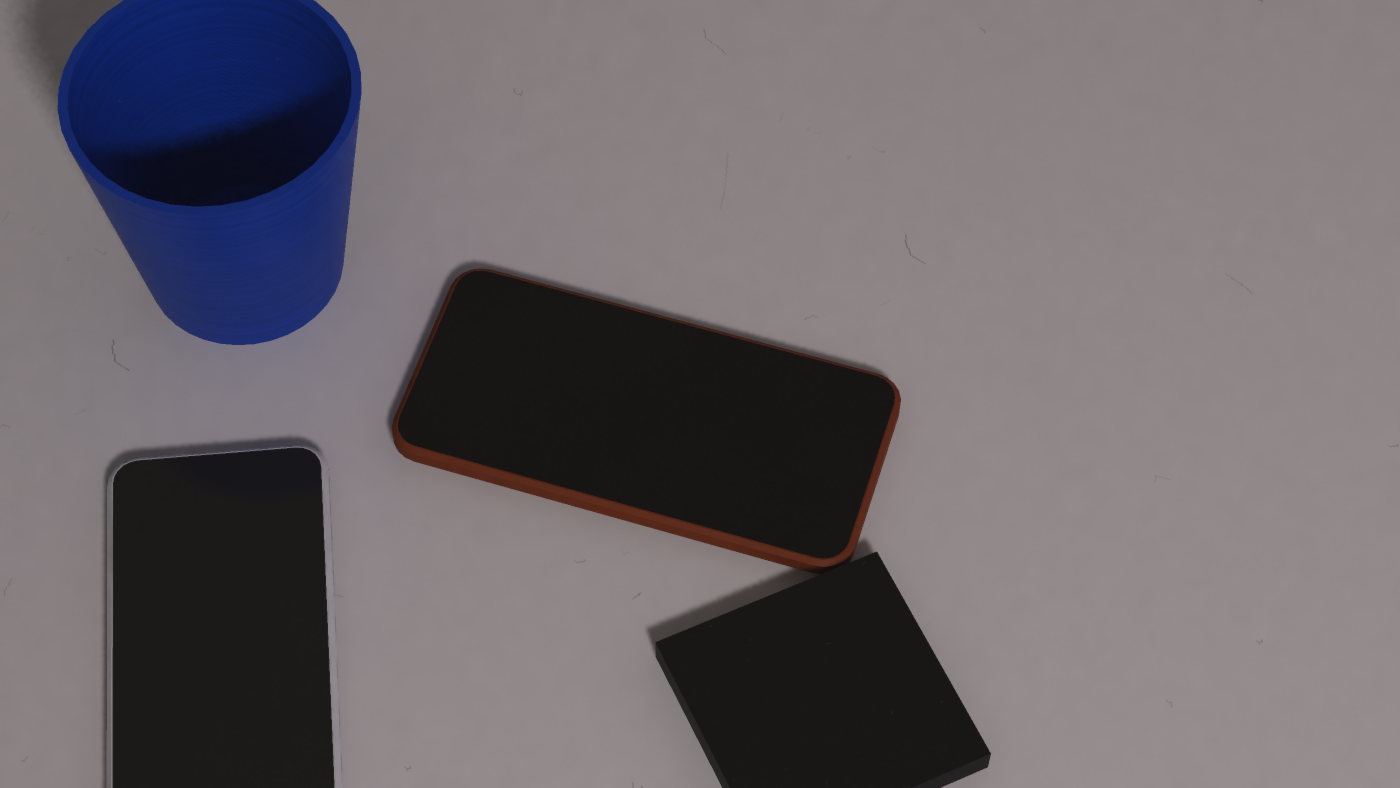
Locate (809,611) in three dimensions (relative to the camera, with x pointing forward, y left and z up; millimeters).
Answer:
(899, -33, -66)

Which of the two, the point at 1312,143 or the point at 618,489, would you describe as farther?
the point at 1312,143

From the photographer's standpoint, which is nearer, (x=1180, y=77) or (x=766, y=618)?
(x=766, y=618)

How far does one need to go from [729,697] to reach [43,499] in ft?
0.737

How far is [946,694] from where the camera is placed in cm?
88.5

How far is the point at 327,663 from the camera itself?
88.9 cm

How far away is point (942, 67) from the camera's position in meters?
1.020

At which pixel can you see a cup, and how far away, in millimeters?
(221,142), 970 millimeters

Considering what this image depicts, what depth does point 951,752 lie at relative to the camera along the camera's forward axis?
875mm

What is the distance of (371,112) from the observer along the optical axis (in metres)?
1.007

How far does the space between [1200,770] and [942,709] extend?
0.258 feet

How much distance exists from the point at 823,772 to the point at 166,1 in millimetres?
310

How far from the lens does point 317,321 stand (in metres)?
0.963

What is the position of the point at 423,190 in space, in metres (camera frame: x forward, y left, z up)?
(0.990, 0.092, 0.068)

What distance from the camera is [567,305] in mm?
957

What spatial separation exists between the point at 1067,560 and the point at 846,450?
76 millimetres

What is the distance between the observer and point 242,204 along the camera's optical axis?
0.874 metres
